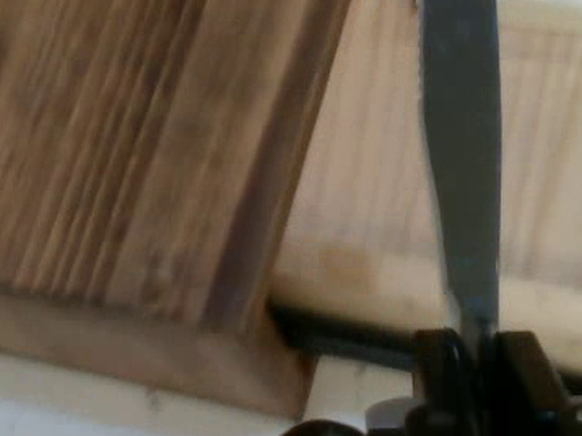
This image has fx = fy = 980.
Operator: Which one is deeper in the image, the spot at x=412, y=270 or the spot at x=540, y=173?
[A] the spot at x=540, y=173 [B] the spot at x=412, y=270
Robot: [A] the spot at x=540, y=173
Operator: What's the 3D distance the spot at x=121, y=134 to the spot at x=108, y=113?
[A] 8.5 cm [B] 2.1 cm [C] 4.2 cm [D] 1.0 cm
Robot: [D] 1.0 cm
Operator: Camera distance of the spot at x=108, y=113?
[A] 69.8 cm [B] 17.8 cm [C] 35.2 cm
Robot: [C] 35.2 cm
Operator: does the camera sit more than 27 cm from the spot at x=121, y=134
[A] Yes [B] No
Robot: [A] Yes
